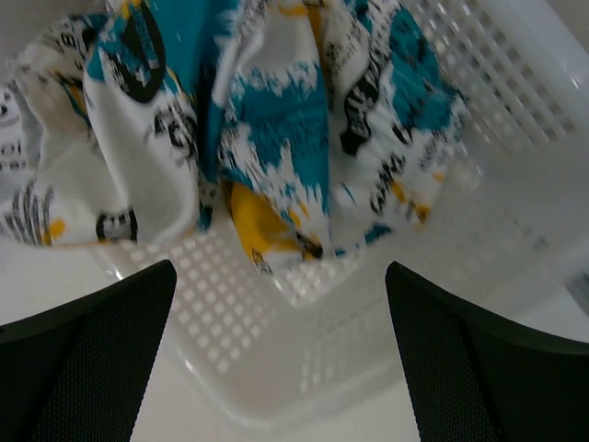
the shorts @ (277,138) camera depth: 175 mm
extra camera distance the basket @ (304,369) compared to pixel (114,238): 69 mm
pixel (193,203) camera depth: 182 mm
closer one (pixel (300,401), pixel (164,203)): pixel (164,203)
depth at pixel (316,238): 203 mm
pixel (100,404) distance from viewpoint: 93 mm
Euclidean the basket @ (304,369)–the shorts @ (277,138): 156 mm
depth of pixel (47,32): 215 mm
